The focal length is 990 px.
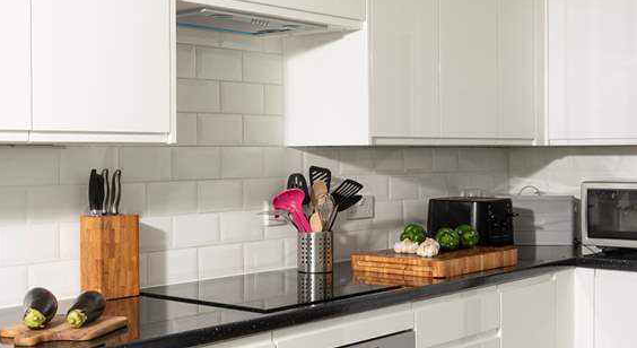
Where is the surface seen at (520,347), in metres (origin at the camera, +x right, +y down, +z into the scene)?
(0.72, 0.62, 3.62)

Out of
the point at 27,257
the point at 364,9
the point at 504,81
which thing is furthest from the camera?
the point at 504,81

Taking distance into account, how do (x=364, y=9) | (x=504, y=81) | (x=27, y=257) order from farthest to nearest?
1. (x=504, y=81)
2. (x=364, y=9)
3. (x=27, y=257)

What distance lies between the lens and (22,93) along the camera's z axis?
229 cm

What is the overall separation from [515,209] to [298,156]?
4.18ft

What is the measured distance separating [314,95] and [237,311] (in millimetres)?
1087

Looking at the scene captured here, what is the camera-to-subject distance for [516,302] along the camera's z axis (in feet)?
11.8

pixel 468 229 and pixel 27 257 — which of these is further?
pixel 468 229

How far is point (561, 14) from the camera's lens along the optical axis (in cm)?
429

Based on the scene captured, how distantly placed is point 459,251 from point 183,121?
1.17 m

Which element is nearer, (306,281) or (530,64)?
(306,281)

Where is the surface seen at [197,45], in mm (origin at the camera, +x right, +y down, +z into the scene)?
(-395, -416, 3205)

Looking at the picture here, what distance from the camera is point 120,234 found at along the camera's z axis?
9.22 ft

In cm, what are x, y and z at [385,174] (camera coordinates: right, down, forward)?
(27, 0, 406)

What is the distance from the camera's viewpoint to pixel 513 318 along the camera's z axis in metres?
3.57

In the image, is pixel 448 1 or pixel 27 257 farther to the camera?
pixel 448 1

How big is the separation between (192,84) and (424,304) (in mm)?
1017

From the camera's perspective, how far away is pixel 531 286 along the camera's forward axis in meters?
3.68

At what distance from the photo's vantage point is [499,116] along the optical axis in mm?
4076

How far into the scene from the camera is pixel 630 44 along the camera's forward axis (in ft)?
13.5

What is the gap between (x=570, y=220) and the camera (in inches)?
172

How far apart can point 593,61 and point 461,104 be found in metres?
0.74

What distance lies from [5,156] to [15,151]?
0.03 m
